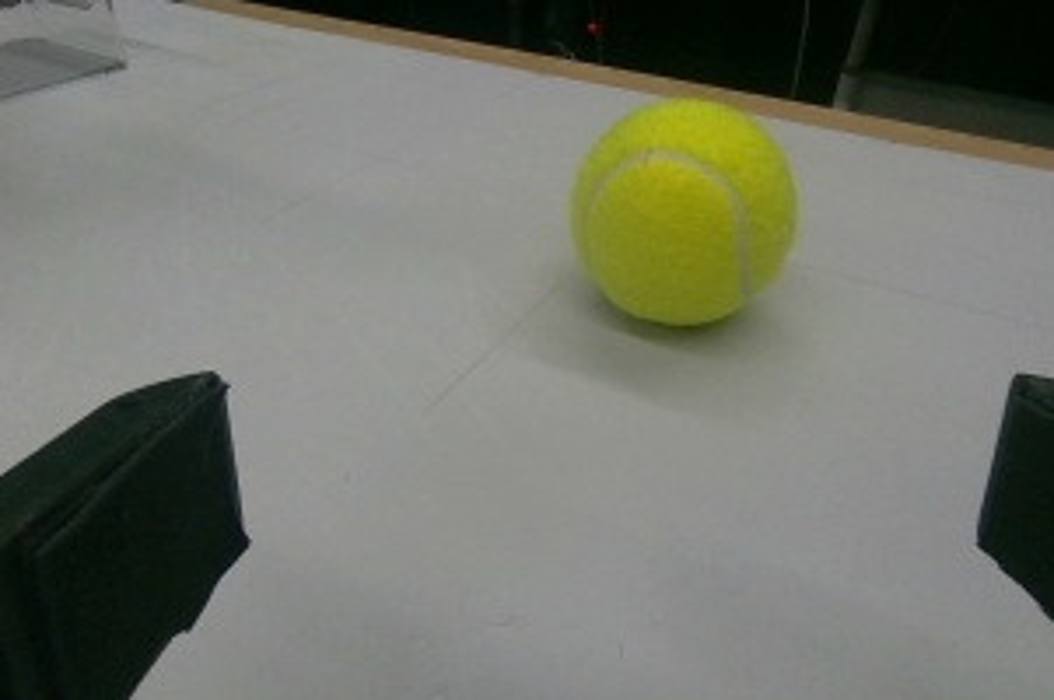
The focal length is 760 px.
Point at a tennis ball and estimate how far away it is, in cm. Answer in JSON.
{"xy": [684, 194], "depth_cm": 20.1}
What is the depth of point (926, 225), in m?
0.31
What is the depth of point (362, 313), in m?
0.24
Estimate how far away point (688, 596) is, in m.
0.16
